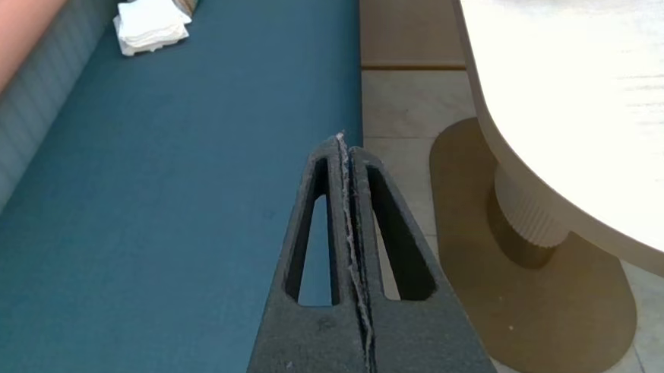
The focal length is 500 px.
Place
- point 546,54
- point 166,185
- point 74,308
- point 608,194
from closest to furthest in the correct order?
point 608,194 < point 546,54 < point 74,308 < point 166,185

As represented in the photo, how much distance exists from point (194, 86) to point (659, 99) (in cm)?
70.0

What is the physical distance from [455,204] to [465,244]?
12.0cm

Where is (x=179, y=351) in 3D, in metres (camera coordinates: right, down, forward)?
(-0.174, 0.189, 0.557)

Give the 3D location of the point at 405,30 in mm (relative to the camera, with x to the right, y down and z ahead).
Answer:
(233, -498, 1586)

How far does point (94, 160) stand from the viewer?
751mm

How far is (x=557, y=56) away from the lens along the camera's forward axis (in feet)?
1.350

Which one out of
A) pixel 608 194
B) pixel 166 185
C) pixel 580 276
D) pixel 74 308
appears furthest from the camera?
pixel 580 276

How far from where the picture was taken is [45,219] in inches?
26.62

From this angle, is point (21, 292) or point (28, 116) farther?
point (28, 116)

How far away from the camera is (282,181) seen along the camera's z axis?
2.367ft

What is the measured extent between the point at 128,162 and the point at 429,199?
2.633ft

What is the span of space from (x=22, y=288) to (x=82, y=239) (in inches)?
3.68

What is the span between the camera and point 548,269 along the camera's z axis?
1.144 m

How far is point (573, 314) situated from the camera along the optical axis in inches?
42.39

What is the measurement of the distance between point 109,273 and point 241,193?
208 millimetres

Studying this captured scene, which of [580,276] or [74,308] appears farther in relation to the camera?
[580,276]

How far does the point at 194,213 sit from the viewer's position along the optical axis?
68.3 centimetres

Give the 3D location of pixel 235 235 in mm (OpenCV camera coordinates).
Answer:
(-130, 66, 659)

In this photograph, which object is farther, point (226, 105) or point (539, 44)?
point (226, 105)

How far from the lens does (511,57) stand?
16.12 inches

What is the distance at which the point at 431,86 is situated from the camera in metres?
1.605

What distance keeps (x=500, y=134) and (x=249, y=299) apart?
0.373 meters
